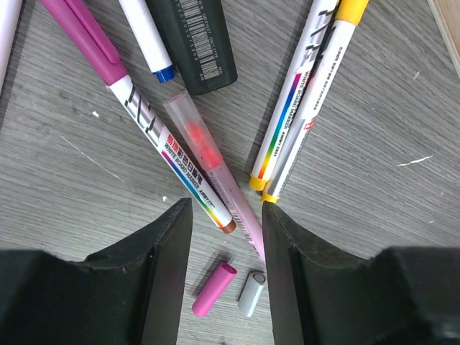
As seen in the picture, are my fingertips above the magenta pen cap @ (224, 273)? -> yes
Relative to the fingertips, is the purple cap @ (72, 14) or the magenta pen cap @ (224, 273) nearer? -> the magenta pen cap
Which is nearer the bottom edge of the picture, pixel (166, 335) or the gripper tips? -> pixel (166, 335)
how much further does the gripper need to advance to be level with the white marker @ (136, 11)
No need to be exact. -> approximately 36 mm
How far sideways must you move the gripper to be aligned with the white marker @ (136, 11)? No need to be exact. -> left by 34 mm
